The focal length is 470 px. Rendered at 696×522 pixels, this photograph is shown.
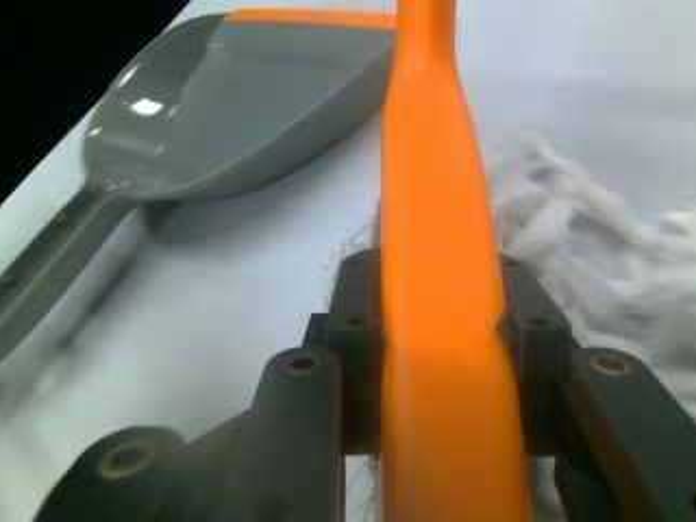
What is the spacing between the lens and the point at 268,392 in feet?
0.220

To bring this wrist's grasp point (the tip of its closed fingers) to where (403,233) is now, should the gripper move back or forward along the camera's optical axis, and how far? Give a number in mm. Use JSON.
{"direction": "back", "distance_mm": 21}

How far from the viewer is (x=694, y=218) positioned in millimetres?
122

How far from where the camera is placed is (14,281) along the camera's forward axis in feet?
0.689

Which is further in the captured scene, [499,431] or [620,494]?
[499,431]

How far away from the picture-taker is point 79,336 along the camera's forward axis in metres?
0.235

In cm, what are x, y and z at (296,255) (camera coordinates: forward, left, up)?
(19.1, 2.0, 0.2)

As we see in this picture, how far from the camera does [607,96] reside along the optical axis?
0.153m

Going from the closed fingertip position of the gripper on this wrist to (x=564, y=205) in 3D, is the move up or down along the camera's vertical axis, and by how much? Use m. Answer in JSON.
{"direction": "up", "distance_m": 0.026}

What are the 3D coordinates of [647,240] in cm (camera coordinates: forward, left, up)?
(12.5, -8.4, 0.6)

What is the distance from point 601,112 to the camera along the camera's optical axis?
152 millimetres

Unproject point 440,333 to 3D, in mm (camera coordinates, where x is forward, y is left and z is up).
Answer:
(80, -16, -12)

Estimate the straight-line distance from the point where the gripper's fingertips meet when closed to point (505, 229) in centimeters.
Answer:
5.1

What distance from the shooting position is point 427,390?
75mm

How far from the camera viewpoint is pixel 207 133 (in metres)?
0.265

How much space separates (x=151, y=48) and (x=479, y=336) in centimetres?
31.1

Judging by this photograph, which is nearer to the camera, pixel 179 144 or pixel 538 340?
pixel 538 340

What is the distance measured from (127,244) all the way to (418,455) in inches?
8.86

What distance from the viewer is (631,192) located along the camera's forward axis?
134 millimetres

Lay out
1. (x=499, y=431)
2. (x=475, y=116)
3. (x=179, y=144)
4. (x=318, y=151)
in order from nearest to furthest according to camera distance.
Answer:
(x=499, y=431) < (x=475, y=116) < (x=318, y=151) < (x=179, y=144)

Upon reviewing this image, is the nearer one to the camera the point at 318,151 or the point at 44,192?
the point at 318,151

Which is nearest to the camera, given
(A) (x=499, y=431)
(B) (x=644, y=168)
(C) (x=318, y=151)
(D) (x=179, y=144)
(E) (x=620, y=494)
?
(E) (x=620, y=494)

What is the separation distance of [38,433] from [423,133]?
8.58 inches

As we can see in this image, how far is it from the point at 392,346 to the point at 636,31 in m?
0.158

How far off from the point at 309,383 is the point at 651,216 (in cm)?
11.4

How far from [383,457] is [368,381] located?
0.012 metres

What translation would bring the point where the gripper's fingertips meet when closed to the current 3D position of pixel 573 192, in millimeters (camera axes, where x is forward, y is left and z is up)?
(32, -53, 30)
